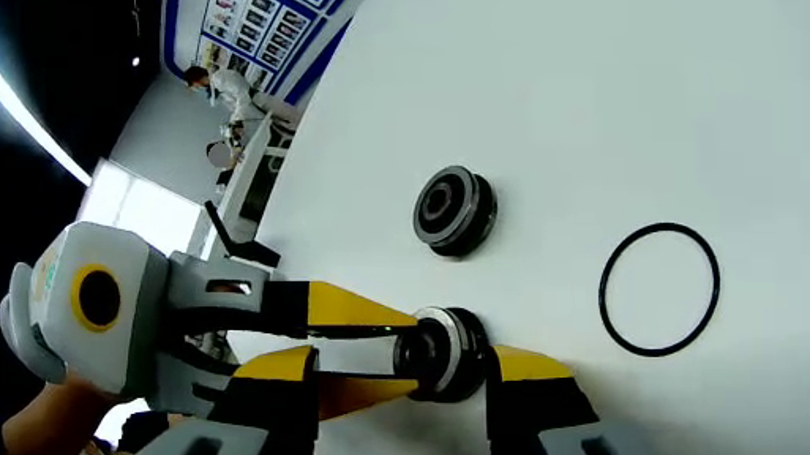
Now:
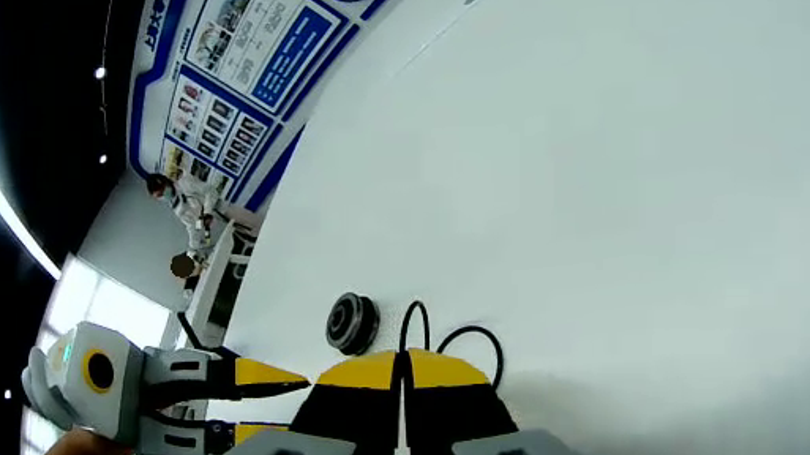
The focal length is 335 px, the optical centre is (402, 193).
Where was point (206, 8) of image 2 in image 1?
out of view
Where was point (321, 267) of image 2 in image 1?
[391, 144]
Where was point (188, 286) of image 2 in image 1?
[221, 181]
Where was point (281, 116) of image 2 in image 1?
[326, 9]
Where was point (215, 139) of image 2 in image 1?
[255, 34]
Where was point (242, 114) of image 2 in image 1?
[284, 8]
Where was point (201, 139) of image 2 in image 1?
[239, 34]
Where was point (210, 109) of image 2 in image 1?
[250, 4]
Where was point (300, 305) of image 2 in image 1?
[360, 191]
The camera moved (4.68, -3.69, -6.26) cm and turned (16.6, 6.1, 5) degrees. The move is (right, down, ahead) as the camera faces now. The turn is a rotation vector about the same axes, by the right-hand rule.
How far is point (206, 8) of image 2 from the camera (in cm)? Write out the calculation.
In image 1: out of view, so can't triangulate
Estimated depth ≈ 195.7 cm
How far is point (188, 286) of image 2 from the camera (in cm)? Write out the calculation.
In image 1: (221, 181)
Lens distortion: too large to triangulate
Estimated depth ≈ 264.2 cm
